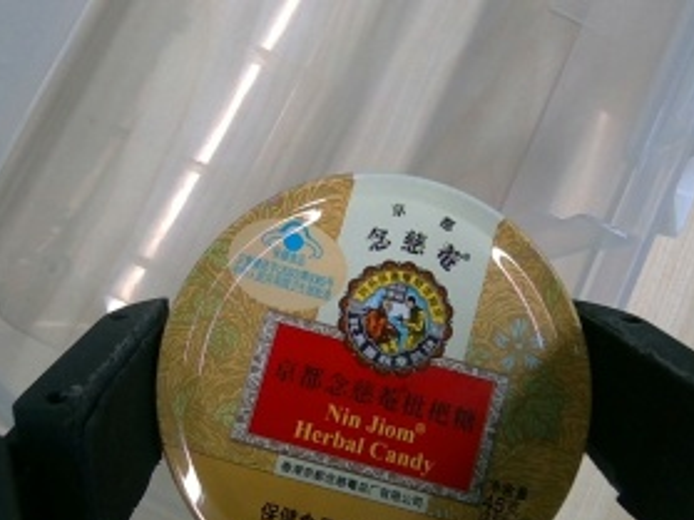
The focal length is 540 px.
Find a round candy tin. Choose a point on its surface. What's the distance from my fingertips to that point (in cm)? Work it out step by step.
Where the fingertips would meet: pixel (364, 334), depth ≈ 11.4 cm
Round candy tin: pixel (374, 374), depth ≈ 8.0 cm
Ahead = object depth − fingertip depth = 8.0 − 11.4 = -3.4 cm
Right of the fingertips ≈ -0.1 cm
Down from the fingertips ≈ 0.4 cm
Total distance = √(ahead² + right² + down²) = √((-3.4)² + (-0.1)² + 0.4²) = 3.4 cm
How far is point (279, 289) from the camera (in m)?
0.08
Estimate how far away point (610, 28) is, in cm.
22.9
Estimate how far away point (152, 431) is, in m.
0.09
